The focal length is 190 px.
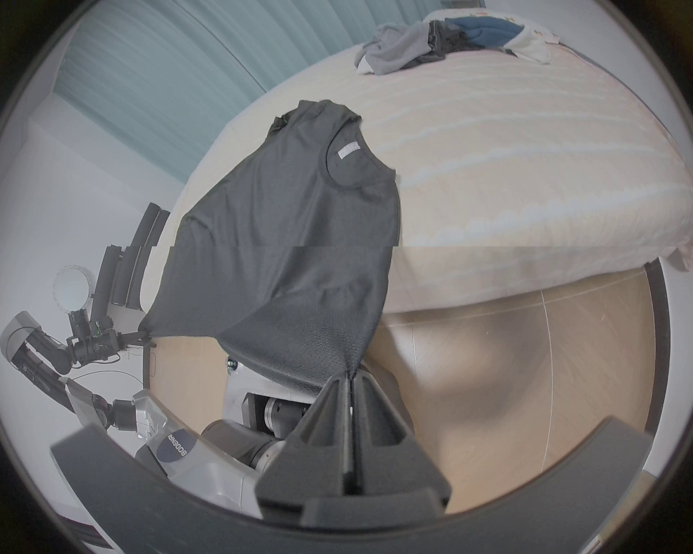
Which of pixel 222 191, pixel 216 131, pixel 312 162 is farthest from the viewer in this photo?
pixel 216 131

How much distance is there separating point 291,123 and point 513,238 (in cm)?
48.2

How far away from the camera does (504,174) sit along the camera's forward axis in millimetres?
134

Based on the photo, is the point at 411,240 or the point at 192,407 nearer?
the point at 411,240

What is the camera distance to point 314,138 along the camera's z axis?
11.10 inches

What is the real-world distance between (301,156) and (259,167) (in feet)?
0.41

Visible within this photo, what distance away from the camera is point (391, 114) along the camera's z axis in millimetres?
230

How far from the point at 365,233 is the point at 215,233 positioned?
29.6 centimetres

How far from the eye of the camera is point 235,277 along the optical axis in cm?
23.6

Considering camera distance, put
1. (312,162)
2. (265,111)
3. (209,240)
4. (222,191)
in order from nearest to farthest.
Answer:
(312,162) → (209,240) → (222,191) → (265,111)

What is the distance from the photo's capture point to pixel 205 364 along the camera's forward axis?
873 mm

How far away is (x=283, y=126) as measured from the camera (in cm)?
36.5

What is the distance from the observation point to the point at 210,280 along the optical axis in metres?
0.27

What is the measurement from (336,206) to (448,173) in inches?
5.00

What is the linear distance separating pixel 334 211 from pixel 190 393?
1.48 m

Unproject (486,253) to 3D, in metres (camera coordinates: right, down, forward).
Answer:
(0.126, -0.021, 0.143)

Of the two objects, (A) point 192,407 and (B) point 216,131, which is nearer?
(A) point 192,407

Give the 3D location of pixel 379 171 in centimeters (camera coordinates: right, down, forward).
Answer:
(3.9, -12.1, 19.7)

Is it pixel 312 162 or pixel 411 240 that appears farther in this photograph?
pixel 312 162

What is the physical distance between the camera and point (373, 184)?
0.644 ft

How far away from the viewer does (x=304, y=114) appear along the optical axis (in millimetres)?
339

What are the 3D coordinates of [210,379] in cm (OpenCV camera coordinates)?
(-76.0, 57.6, 82.9)

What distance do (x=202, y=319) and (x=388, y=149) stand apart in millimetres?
367
